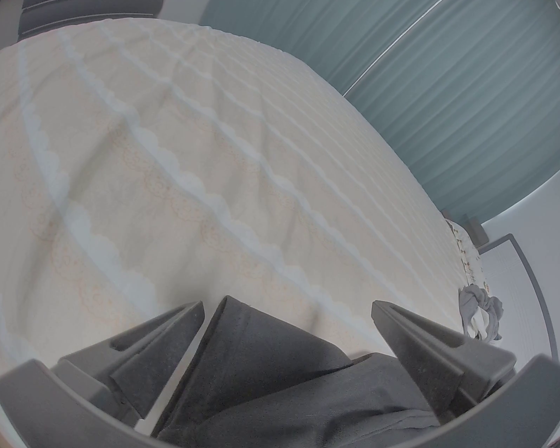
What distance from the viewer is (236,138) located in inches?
7.22

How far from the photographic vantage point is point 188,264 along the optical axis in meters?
0.106

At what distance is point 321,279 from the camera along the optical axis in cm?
16.0

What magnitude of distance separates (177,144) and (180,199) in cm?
5.7

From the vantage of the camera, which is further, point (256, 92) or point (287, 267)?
point (256, 92)

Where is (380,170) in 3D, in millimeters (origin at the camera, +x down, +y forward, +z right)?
(-147, 456, 281)

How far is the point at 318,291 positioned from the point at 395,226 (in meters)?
0.272

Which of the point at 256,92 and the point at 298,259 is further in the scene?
the point at 256,92

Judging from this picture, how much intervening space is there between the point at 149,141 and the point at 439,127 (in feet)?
5.361

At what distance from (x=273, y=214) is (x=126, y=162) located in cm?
12.6

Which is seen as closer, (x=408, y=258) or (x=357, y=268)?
(x=357, y=268)

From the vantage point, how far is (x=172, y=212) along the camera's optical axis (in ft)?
0.374

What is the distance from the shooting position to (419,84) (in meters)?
0.842

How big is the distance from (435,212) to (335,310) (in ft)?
3.455

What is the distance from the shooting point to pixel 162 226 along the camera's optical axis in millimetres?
106

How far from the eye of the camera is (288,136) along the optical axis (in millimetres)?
249

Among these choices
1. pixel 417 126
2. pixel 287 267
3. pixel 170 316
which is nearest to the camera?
pixel 170 316

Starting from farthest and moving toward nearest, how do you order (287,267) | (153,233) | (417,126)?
(417,126) → (287,267) → (153,233)

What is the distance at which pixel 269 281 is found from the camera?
13.1 centimetres

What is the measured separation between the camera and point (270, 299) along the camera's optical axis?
0.125 m

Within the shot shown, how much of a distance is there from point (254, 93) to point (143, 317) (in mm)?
328

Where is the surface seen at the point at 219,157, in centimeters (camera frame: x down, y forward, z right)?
(-6.1, 15.8, -5.6)

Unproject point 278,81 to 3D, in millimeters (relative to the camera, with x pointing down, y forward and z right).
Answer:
(-338, 364, -6)
